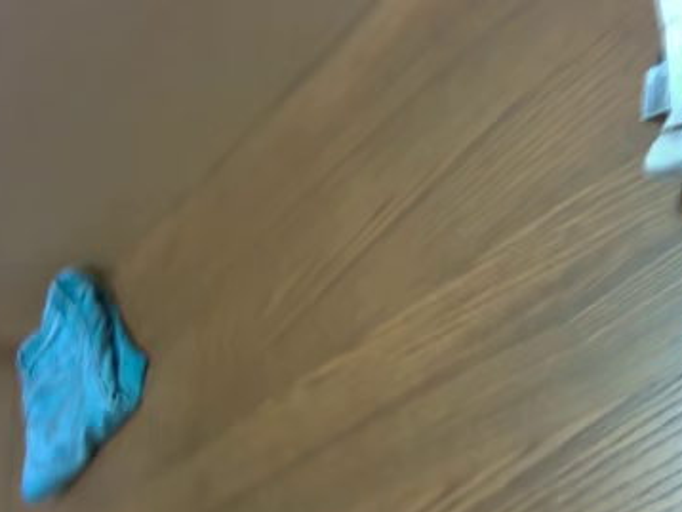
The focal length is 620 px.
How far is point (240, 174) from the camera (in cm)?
79.2
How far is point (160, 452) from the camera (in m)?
0.758
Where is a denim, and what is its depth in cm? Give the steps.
Position in the image: (82, 364)
Opposite edges: (79, 270), (85, 464)
Apparent span = sqrt((85 - 79)**2 + (464 - 270)**2) = 194 px
Real span ~ 27.8 cm
Depth = focal length * real span / apparent span = 620 * 27.8 / 194 = 88.8 cm
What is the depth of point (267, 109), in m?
0.783
